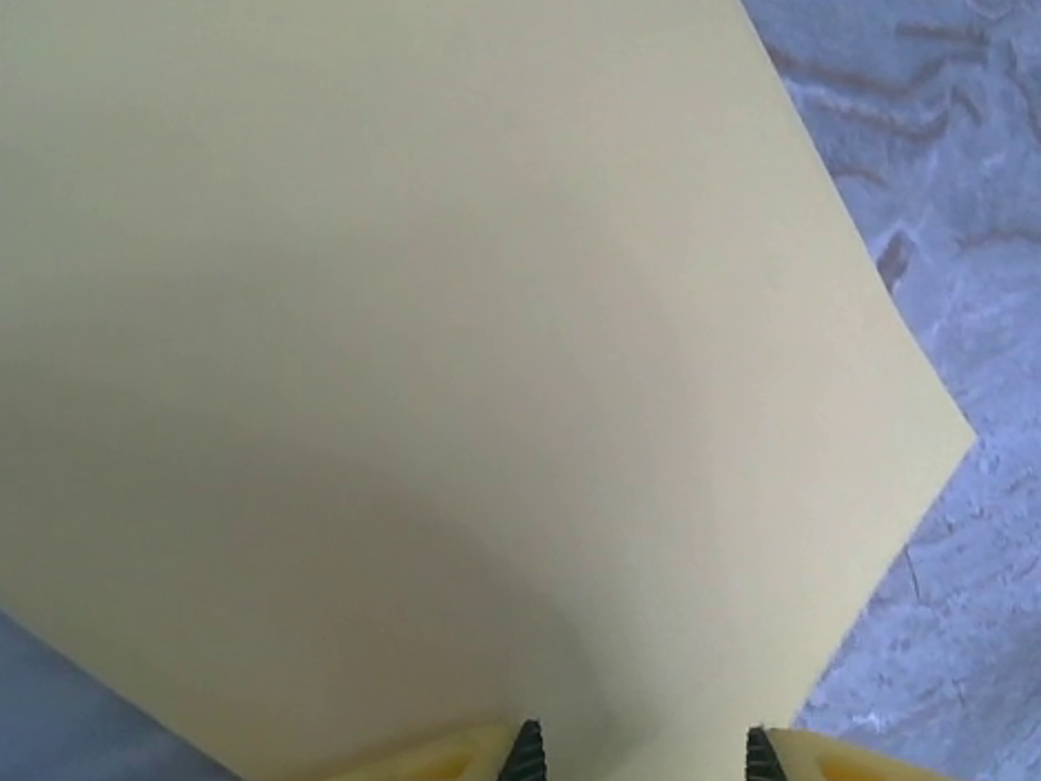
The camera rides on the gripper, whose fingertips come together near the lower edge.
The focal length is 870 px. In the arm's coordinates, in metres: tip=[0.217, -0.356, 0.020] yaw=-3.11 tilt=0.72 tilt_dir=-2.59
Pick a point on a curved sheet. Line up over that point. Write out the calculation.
Curved sheet: at (399, 319)
Where the gripper would land: (593, 746)
Offset right in the picture ≈ -0.022 m
Offset up in the picture ≈ 0.049 m
Picture right, in the arm's axes = (cos(yaw), sin(yaw)) = (cos(-3.11), sin(-3.11)) = (-1.000, -0.032)
Picture up, in the arm's axes = (-sin(yaw), cos(yaw)) = (0.032, -1.000)
Move = offset right * picture right + offset up * picture up = -0.022 * (-1.000, -0.032) + 0.049 * (0.032, -1.000) = (0.024, -0.048) m
Target = tip + move = (0.217, -0.356) + (0.024, -0.048) = (0.241, -0.404) m
Length of the move = sqrt(0.024^2 + (-0.048)^2) = 0.054 m
Lined up before moving (within 0.02 m)? 0.054 >= 0.02, so no
